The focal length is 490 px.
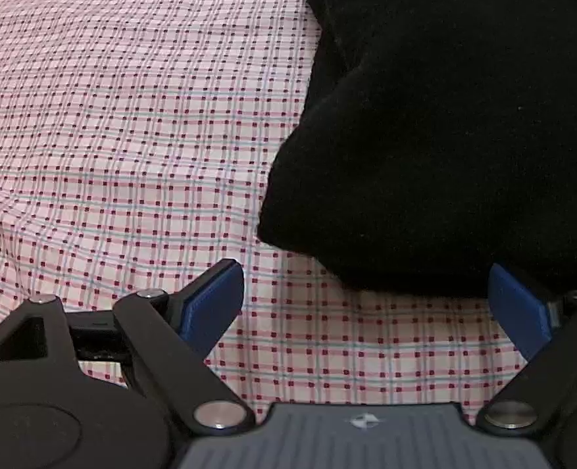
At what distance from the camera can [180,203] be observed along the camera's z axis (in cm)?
19.9

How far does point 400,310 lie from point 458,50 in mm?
91

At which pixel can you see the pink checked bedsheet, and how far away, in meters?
(73, 71), 0.246 meters

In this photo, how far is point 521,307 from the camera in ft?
0.358

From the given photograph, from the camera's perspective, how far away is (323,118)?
146 millimetres

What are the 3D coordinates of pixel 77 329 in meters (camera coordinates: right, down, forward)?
(-0.044, 0.020, 0.095)

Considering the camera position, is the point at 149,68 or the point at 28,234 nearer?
the point at 28,234

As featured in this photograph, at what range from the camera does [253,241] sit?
0.620ft

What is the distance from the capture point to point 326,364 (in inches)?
6.43

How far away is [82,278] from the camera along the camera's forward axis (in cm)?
18.6

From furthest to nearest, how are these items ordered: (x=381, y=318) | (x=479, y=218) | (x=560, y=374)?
(x=381, y=318) → (x=479, y=218) → (x=560, y=374)

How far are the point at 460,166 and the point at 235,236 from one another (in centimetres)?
9.0

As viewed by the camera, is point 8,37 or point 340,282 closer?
point 340,282

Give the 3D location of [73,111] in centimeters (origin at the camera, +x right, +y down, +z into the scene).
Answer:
(-11.3, -5.8, 23.2)

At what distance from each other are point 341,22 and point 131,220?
0.114 m

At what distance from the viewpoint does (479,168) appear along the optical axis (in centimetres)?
14.0

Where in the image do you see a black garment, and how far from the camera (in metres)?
(526,82), 0.142 metres

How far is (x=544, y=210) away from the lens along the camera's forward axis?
0.448ft

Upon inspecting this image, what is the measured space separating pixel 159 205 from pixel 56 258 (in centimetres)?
5.1
